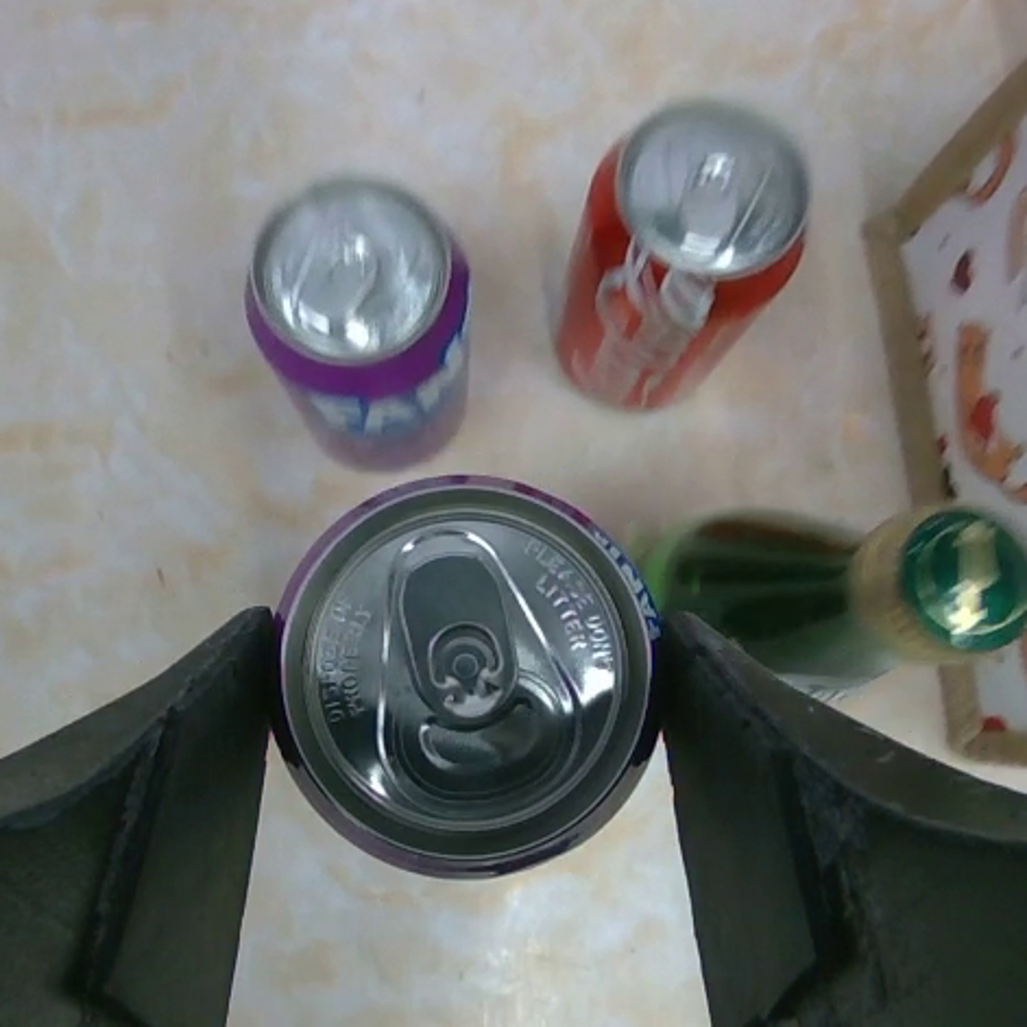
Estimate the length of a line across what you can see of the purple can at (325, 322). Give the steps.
True span ~ 5.9 cm
Endpoints: (249, 322), (465, 322)
Span in pixels = 465 - 249 = 216 px
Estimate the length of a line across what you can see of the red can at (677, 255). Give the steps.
True span ~ 6.1 cm
Endpoints: (580, 229), (784, 285)
Span in pixels = sqrt((784 - 580)**2 + (285 - 229)**2) = 212 px
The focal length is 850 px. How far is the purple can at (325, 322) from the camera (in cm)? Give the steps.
Distance = focal length * true span / span in pixels = 850 * 5.9 / 216 = 23.2 cm
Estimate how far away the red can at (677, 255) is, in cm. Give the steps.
Distance = focal length * true span / span in pixels = 850 * 6.1 / 212 = 24.5 cm
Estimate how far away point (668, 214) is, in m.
0.231
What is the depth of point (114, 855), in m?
0.078
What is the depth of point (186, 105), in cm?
36.1
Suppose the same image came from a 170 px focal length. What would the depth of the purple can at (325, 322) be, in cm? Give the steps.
Distance = focal length * true span / span in pixels = 170 * 5.9 / 216 = 4.6 cm
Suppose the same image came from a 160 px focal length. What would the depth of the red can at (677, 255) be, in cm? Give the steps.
Distance = focal length * true span / span in pixels = 160 * 6.1 / 212 = 4.6 cm
